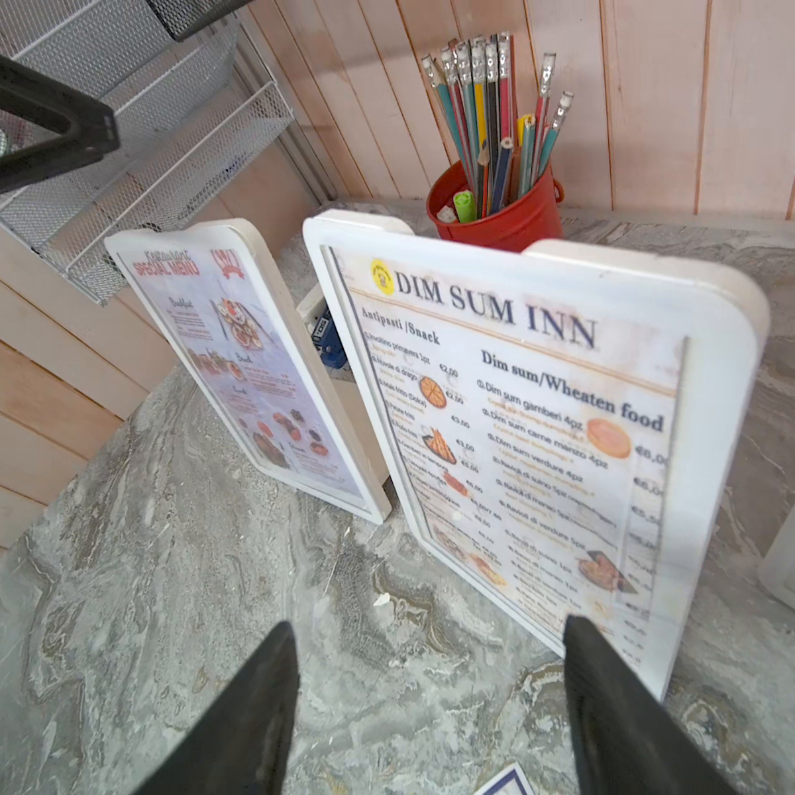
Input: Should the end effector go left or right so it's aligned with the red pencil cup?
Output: right
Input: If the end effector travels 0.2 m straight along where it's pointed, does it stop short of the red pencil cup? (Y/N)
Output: Y
